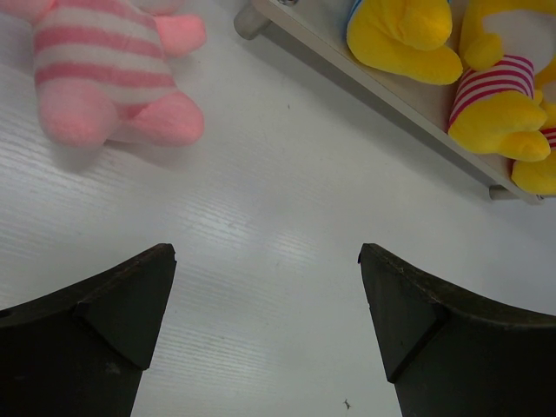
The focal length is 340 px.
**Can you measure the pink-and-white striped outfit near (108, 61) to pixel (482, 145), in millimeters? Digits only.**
336

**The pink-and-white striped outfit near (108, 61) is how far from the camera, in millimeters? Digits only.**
189

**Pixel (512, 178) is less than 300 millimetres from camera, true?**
No

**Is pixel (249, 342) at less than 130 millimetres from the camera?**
No

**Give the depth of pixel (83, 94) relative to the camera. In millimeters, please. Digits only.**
179

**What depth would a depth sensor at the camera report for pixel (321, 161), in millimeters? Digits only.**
354

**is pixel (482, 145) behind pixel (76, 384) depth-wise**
Yes

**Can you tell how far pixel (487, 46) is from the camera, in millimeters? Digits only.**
306

